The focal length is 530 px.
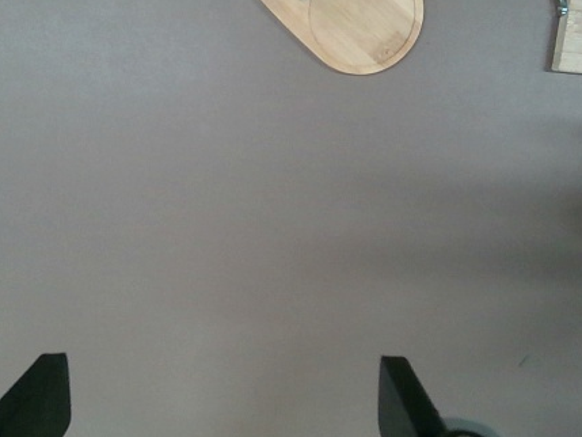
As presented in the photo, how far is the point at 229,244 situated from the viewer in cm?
64.6

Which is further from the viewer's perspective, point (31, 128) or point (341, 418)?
point (341, 418)

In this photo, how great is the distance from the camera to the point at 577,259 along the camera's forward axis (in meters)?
0.667

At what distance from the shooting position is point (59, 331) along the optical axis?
0.663 m

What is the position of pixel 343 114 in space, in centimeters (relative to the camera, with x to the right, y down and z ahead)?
(6.2, -12.2, 61.7)

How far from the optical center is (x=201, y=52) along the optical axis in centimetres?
59.5

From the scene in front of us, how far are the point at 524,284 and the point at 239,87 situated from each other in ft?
1.389

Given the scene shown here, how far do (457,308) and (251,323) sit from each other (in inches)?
10.14

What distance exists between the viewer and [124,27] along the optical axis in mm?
585

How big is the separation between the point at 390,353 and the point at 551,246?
0.237 meters

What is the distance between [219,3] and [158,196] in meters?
0.237

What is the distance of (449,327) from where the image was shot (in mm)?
680

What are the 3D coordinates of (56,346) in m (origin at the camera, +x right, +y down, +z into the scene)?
(-0.303, 0.165, 0.667)

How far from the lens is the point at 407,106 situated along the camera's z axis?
24.34 inches

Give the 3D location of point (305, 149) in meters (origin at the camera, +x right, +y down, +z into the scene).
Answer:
(0.017, -0.082, 0.625)

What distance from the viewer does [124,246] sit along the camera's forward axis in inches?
25.26

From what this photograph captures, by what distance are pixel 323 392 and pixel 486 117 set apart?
39.7 centimetres

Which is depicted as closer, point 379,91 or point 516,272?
point 379,91

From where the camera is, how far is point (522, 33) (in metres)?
0.605

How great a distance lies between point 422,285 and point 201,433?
1.135 feet

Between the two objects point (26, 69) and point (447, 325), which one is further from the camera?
point (447, 325)
